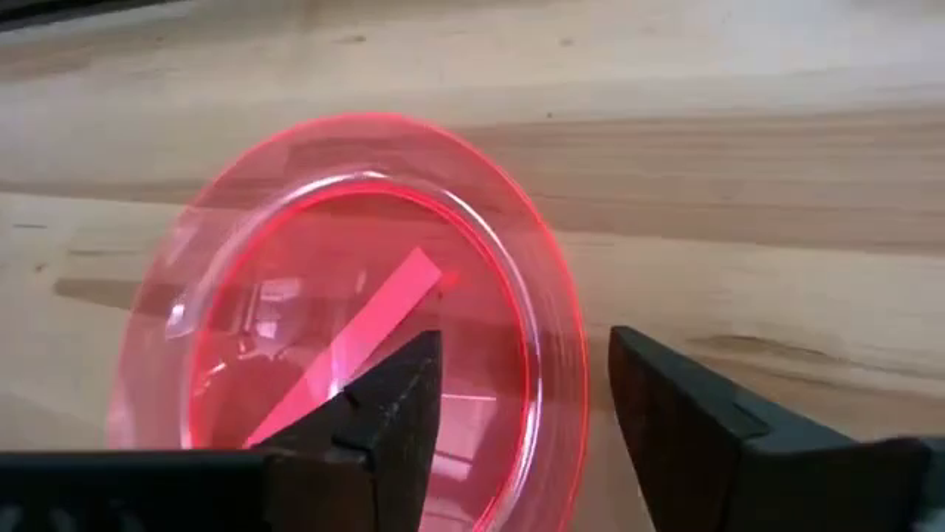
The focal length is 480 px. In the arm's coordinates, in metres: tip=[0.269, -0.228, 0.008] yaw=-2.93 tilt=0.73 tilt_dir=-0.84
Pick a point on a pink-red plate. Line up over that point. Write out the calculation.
Pink-red plate: at (362, 238)
Going straight down, the gripper lands at: (544, 352)
Offset right in the picture ≈ -0.058 m
Offset up in the picture ≈ 0.037 m
Picture right, in the arm's axes = (cos(yaw), sin(yaw)) = (cos(-2.93), sin(-2.93)) = (-0.978, -0.210)
Picture up, in the arm's axes = (-sin(yaw), cos(yaw)) = (0.210, -0.978)
Move = offset right × picture right + offset up × picture up = -0.058 × (-0.978, -0.210) + 0.037 × (0.210, -0.978) = (0.064, -0.024) m
Target = tip + move = (0.269, -0.228) + (0.064, -0.024) = (0.333, -0.252) m
Distance to move = √(0.064² + (-0.024)²) = 0.068 m
Lined up before moving (within 0.02 m)? 0.068 ≥ 0.02, so no
